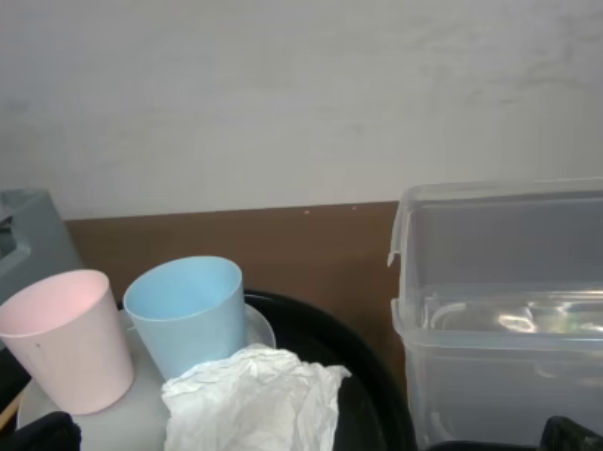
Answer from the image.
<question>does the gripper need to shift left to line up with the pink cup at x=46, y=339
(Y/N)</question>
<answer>Y</answer>
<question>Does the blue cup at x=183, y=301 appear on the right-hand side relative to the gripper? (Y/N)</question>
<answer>N</answer>
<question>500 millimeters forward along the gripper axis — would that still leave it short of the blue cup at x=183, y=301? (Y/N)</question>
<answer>N</answer>
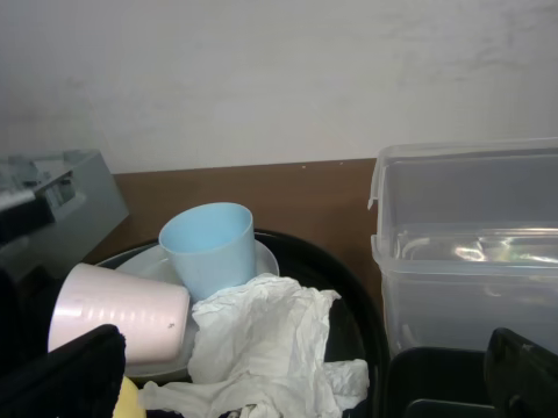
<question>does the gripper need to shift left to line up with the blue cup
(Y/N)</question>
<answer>Y</answer>
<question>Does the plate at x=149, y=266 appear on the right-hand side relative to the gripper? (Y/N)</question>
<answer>N</answer>
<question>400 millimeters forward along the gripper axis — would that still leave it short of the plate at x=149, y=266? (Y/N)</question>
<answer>N</answer>
